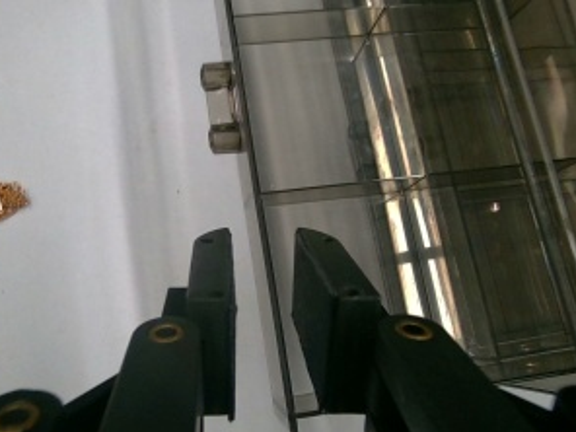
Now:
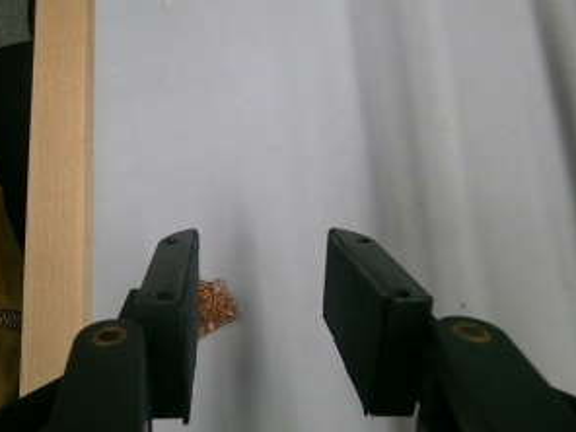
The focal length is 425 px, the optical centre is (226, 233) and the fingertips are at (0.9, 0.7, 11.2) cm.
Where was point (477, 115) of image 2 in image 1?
[191, 75]
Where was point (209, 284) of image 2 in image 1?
[7, 184]
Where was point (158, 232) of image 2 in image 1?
out of view
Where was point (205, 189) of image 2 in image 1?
[5, 123]
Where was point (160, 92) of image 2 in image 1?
out of view
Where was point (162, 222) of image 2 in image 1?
out of view
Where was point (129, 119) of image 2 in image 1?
out of view
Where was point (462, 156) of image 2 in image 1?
[180, 101]
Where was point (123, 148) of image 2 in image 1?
out of view
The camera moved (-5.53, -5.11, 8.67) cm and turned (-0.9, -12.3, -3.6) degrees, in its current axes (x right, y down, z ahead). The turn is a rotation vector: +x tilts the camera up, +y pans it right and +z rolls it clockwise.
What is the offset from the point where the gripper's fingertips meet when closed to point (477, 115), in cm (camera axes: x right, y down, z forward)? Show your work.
In image 1: (191, 75)
Lens distortion: small
With the camera's turn undone = (191, 75) rotated by (0.9, 12.3, 3.6) degrees = (293, 67)
Parallax in x = 293 - 477 = -184 px
Pixels from centre = 293 - 226 = 67 px
Depth = (focal length × move right - pixels from centre × move ahead) / parallax = (425 × (-5.53) - 67 × 8.67) / (-184) = (-2350.25 - 580.89) / (-184) = -2931.14 / (-184) = 15.9 cm
Right of the camera = (x - centre x) × depth / focal length = (477 - 226) × 15.9 / 425 = 9.4 cm
Down from the camera = (y - centre y) × depth / focal length = (115 - 233) × 15.9 / 425 = -4.4 cm
From the fingertips = (right, down, depth) - fingertips = (9.4, -4.4, 15.9) - (0.9, 0.7, 11.2) = (8.5, -5.1, 4.7) cm
Between the fingers? no
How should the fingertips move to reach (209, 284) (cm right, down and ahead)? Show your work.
In image 1: (7, 184)
Lens distortion: small
With the camera's turn undone = (7, 184) rotated by (0.9, 12.3, 3.6) degrees = (115, 171)
Parallax in y = 171 - 284 = -113 px
Pixels from centre = 171 - 233 = -62 px
Depth = (focal length × move down - pixels from centre × move ahead) / parallax = (425 × (-5.11) - (-62) × 8.67) / (-113) = (-2171.75 - (-537.54)) / (-113) = -1634.21 / (-113) = 14.5 cm
Right of the camera = (x - centre x) × depth / focal length = (209 - 226) × 14.5 / 425 = -0.6 cm
Down from the camera = (y - centre y) × depth / focal length = (284 - 233) × 14.5 / 425 = 1.7 cm
From the fingertips = (right, down, depth) - fingertips = (-0.6, 1.7, 14.5) - (0.9, 0.7, 11.2) = (-1.5, 1.0, 3.3) cm
Between the fingers? no
